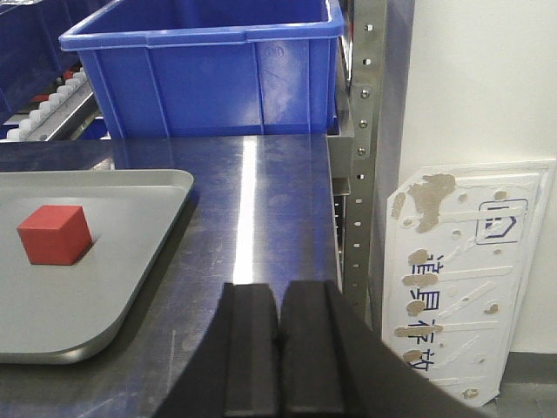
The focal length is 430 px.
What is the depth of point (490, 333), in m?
1.01
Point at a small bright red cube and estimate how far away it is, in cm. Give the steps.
Pixel: (55, 233)
Edge pixels: (54, 205), (54, 265)
Size in pixels = 265 - 205 = 60 px
Actual size: about 4.9 cm
Distance from the camera = focal length * actual size / size in pixels = 430 * 4.9 / 60 = 35.1 cm
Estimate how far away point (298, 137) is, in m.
0.57
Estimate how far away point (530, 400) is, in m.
1.11
